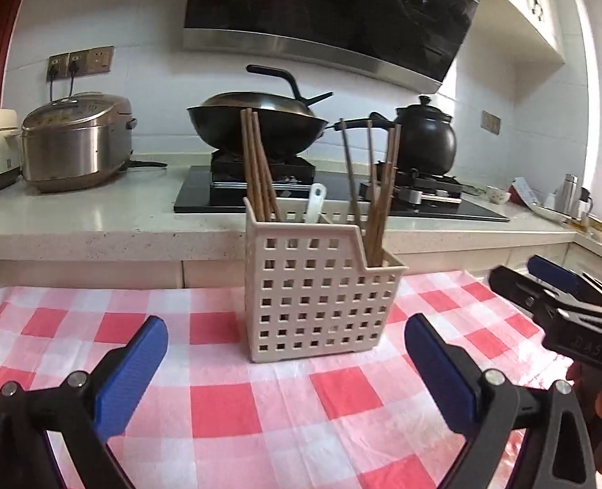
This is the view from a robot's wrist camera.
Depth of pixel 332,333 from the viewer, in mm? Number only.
273
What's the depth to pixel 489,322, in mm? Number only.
365
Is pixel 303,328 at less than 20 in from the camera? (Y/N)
Y
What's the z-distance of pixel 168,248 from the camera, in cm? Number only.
31.9
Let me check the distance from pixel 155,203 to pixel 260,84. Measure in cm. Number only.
60.4
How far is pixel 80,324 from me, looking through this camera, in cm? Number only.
25.7
